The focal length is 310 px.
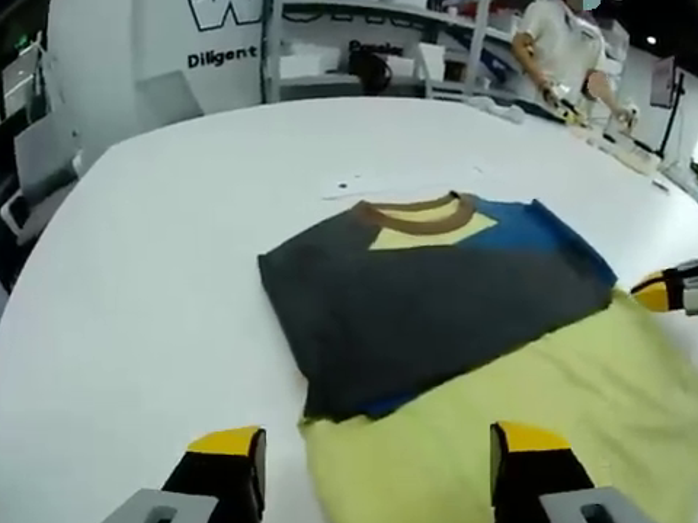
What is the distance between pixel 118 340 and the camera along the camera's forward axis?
19.0 centimetres

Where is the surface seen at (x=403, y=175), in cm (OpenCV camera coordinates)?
(7.2, -11.9, 40.5)

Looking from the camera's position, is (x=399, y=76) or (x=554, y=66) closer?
(x=554, y=66)

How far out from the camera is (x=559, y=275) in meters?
0.246

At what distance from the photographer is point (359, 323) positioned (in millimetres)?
198

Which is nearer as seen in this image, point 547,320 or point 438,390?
point 438,390

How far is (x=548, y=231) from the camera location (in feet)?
0.996

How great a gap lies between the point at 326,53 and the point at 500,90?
161.2 centimetres

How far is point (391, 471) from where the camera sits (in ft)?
0.429

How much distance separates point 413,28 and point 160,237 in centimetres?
298.4

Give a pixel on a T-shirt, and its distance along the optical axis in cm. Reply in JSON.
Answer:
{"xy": [425, 299], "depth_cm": 21.8}

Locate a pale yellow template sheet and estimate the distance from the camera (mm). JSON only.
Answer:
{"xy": [534, 417], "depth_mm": 148}

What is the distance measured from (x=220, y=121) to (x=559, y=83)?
4.481ft

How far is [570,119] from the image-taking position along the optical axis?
3.356ft

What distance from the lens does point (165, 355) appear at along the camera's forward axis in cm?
18.4

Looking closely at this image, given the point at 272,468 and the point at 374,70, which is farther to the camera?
the point at 374,70

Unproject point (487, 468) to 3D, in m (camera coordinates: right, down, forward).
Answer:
(0.074, 0.112, 0.127)

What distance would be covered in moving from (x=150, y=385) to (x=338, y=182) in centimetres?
30.4

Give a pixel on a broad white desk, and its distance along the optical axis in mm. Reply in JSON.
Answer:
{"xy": [157, 247], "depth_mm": 277}

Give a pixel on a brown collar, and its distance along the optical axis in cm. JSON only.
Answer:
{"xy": [415, 211], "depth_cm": 31.8}

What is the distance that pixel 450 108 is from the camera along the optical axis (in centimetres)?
87.3
